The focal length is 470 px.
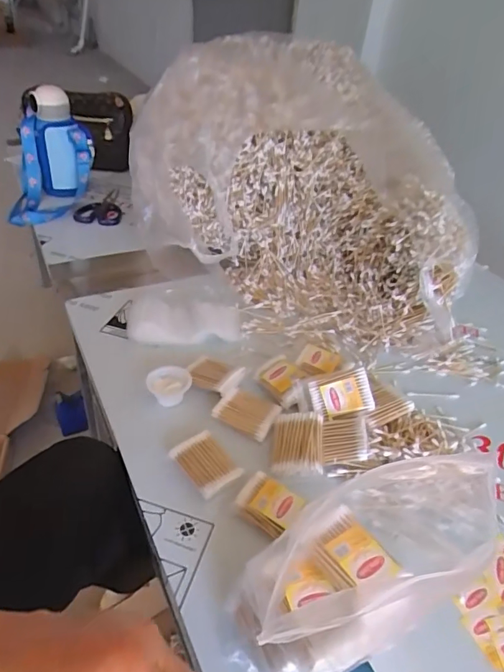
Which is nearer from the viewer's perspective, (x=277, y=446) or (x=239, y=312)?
(x=277, y=446)

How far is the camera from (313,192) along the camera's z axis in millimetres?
816

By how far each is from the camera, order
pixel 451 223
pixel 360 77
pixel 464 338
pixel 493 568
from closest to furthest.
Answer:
pixel 493 568, pixel 451 223, pixel 464 338, pixel 360 77

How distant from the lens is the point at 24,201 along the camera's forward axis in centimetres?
99.8

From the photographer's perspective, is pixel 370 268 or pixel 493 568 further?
pixel 370 268

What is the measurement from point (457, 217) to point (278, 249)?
299 millimetres

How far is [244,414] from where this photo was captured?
568 mm

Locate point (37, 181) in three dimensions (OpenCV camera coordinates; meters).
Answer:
(-0.462, -0.333, 1.007)

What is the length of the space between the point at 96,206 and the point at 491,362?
0.82 m

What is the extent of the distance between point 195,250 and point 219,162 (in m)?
0.17

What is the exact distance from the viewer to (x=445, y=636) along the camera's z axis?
1.341 feet

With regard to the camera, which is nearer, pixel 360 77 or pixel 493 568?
pixel 493 568

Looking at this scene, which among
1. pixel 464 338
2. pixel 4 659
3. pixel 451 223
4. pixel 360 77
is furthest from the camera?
pixel 360 77

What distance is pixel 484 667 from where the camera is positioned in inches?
15.48

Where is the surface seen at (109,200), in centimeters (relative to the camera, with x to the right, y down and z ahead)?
(-30.7, -29.3, 101.2)

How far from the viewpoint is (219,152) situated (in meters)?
0.77

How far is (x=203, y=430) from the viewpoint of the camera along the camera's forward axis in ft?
1.78

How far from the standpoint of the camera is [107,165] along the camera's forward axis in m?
1.15

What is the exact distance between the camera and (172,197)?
82.1cm

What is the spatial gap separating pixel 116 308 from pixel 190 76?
39.9 centimetres

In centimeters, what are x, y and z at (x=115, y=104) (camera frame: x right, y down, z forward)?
(-31.6, -53.6, 108.2)

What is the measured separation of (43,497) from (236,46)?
76.7 cm

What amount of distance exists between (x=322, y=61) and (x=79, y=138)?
519mm
